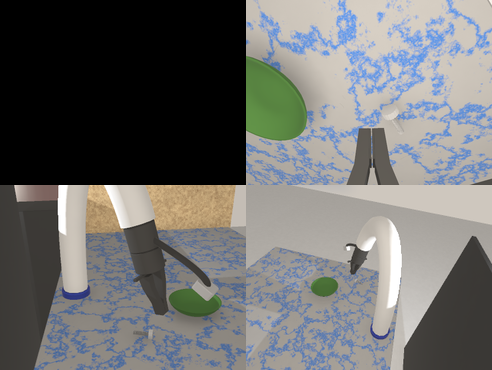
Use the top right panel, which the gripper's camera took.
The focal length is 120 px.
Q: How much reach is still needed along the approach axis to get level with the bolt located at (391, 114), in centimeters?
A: about 4.0 cm
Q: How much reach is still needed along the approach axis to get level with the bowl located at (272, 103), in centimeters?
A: about 7.8 cm
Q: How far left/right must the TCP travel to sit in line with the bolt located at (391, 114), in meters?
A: 0.028 m right
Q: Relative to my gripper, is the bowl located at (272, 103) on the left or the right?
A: left
